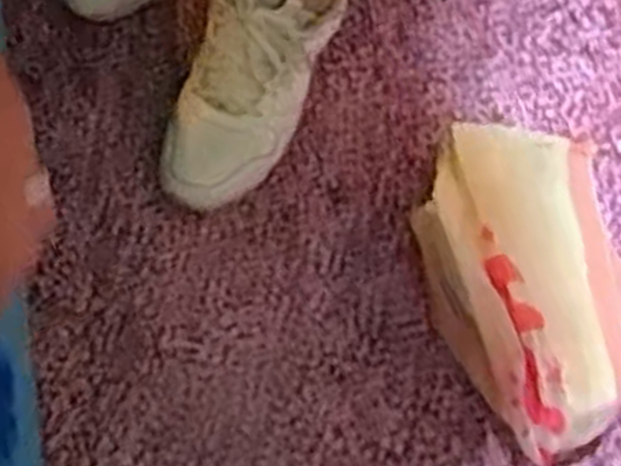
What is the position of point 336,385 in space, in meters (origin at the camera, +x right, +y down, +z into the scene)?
(0.018, 0.108, 0.720)

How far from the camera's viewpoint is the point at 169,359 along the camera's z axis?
2.355ft

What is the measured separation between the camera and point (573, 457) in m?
0.71

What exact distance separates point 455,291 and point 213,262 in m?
0.19

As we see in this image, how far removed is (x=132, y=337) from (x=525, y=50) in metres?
0.39

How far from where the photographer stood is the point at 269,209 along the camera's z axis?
764mm

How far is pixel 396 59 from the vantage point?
0.80m

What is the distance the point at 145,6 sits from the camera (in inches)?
31.39

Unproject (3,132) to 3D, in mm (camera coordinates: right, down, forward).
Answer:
(-116, -38, 370)

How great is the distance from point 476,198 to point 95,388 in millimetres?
299

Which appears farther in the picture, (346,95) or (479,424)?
(346,95)

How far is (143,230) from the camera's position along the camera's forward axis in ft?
2.46

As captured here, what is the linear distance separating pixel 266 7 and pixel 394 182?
6.58 inches

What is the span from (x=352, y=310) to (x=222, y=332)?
96 millimetres

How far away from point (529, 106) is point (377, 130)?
0.406 ft

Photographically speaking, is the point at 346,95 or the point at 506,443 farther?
the point at 346,95

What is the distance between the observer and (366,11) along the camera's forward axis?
0.81m

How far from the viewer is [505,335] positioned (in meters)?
0.65

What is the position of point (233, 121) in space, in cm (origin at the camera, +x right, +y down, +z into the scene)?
(-5.8, -8.4, 73.9)

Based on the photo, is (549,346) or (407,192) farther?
(407,192)

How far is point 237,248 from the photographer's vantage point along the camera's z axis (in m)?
0.75
